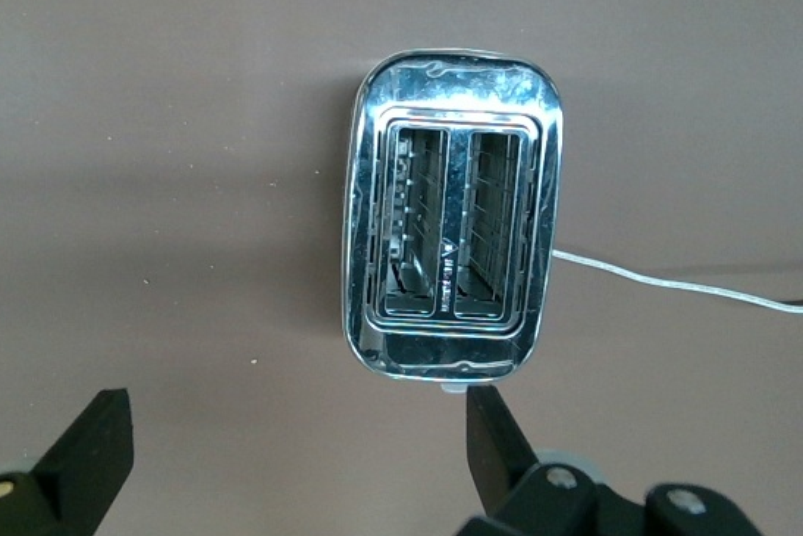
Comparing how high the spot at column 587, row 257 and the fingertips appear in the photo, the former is higher.
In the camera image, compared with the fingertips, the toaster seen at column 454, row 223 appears higher.
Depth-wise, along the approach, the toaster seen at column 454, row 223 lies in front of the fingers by 26 centimeters.
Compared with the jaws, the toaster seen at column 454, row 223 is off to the right.
